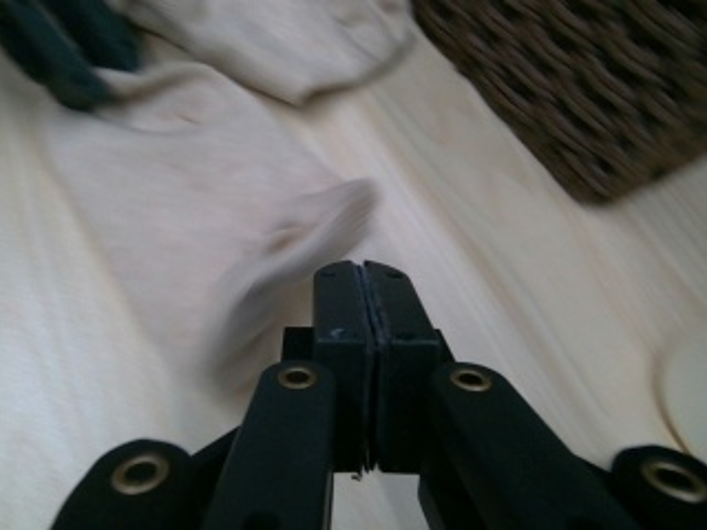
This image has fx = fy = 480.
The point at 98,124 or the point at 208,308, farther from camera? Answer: Between the point at 98,124 and the point at 208,308, the more distant from the lens is the point at 98,124.
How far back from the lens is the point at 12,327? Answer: From the lens, the point at 12,327 is about 13.6 cm away.
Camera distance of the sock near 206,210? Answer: From the viewpoint of this photo, the sock near 206,210 is 16.3 cm away.
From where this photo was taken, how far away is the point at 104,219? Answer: The distance between the lens and the point at 104,219 is 15.7 cm.
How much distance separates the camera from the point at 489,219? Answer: The point at 489,219 has a depth from the camera of 18.3 cm.
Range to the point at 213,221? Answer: The depth of the point at 213,221 is 16.2 cm.
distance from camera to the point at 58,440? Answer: The point at 58,440 appears at a camera distance of 12.4 cm.
